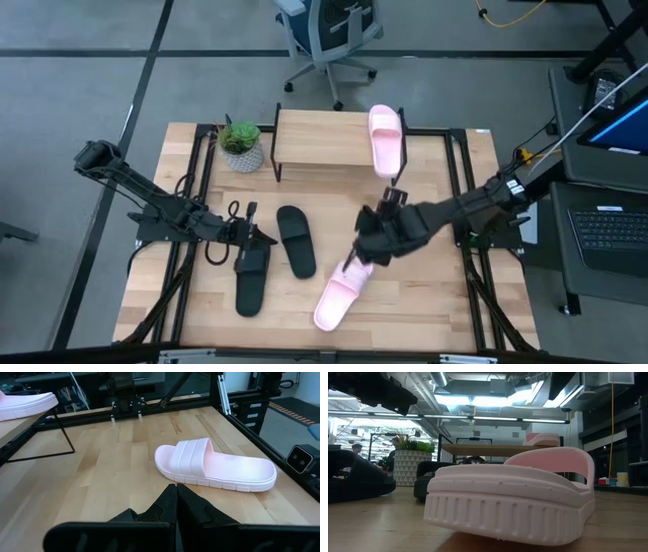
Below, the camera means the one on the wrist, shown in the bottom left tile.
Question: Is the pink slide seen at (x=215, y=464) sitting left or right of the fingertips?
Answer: Right.

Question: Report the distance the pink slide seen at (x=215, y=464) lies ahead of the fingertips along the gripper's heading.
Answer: 22.1 cm.

